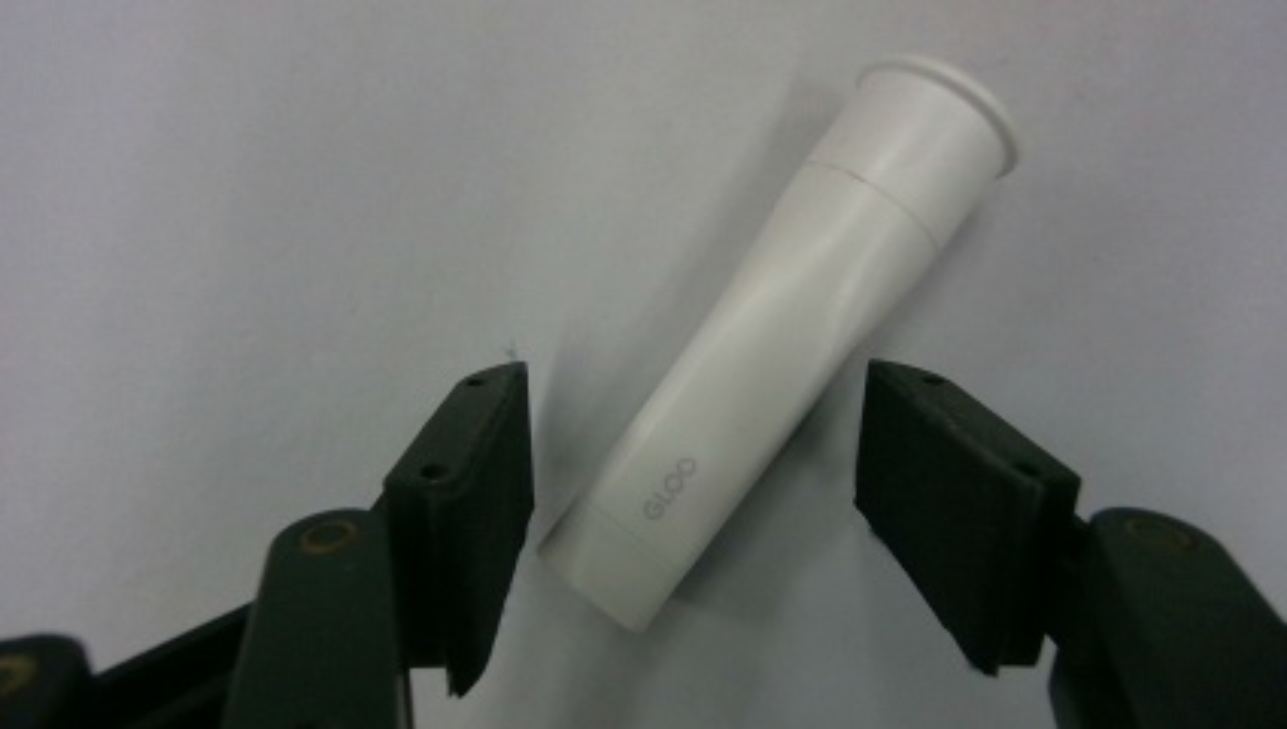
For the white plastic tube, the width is 0.8 in.
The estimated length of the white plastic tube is 3.4 in.
